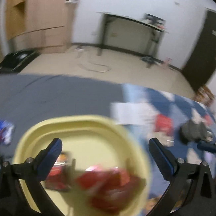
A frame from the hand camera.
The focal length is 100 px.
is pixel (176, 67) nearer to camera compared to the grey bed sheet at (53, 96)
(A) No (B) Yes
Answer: (A) No
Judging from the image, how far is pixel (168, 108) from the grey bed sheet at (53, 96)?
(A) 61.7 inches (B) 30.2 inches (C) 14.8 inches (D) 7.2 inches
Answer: (C) 14.8 inches
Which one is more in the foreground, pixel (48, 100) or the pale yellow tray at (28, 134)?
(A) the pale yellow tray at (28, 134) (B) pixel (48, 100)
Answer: (A) the pale yellow tray at (28, 134)
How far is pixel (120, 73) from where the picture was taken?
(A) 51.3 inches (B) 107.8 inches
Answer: (A) 51.3 inches
